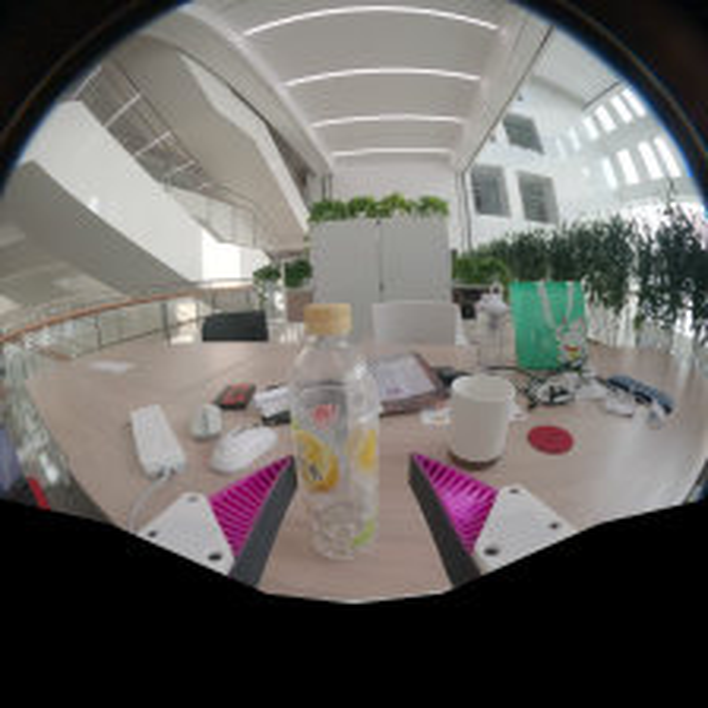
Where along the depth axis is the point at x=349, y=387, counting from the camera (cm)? It's 17.2 centimeters away.
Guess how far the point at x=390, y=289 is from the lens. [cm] 302.5 centimeters, roughly.
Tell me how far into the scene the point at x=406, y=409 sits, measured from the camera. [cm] 50.6 centimeters or so.
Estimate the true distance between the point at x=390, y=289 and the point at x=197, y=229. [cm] About 311.6 centimeters, straight-line.
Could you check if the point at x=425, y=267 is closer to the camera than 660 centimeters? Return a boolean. true
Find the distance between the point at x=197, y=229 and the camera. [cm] It's 347.2 centimeters away.
